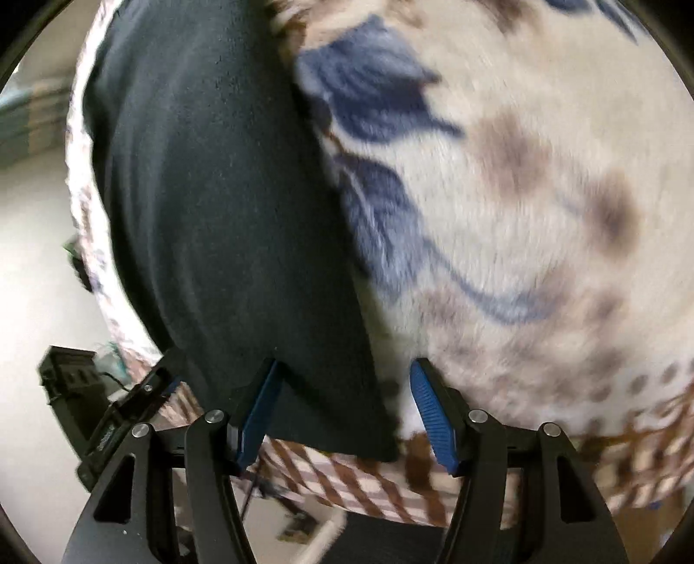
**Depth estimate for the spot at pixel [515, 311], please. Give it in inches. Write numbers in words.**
Three inches

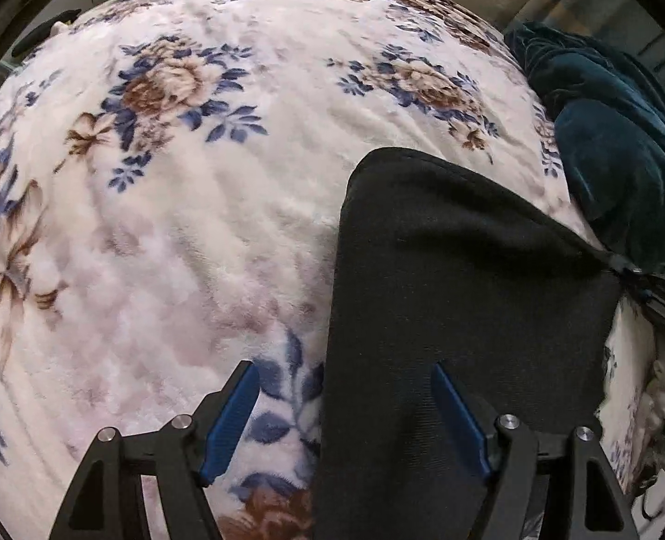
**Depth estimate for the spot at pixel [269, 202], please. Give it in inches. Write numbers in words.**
Seven inches

